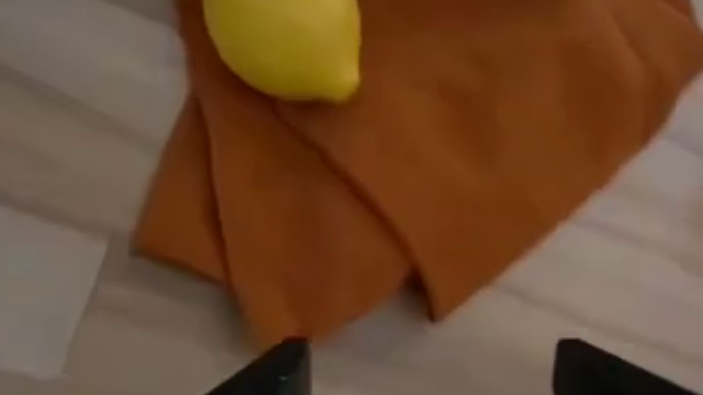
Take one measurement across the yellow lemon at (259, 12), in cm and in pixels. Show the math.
Physical span ~ 4.5 cm
Opposite edges: (204, 12), (359, 12)
Span in the image = 359 - 204 = 155 px
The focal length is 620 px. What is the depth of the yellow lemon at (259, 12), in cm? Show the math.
Depth = focal length * physical span / span in the image = 620 * 4.5 / 155 = 18.0 cm
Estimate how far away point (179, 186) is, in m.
0.186
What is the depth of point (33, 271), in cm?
17.2
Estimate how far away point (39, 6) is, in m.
0.184
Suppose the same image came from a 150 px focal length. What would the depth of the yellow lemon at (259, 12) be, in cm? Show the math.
Depth = focal length * physical span / span in the image = 150 * 4.5 / 155 = 4.4 cm
